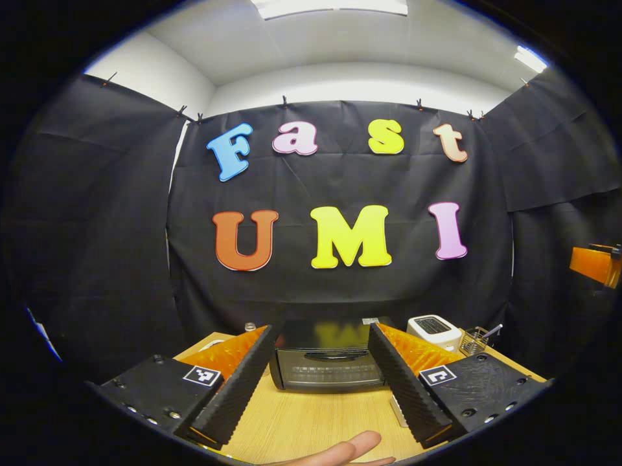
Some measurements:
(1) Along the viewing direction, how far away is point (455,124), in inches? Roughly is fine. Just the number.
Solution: 32
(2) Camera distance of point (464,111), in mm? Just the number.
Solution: 857
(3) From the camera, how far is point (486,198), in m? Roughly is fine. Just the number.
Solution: 0.70
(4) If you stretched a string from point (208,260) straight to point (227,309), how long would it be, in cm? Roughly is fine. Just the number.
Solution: 26
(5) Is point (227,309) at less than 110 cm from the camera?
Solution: yes
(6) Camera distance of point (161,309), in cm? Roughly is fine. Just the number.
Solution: 72
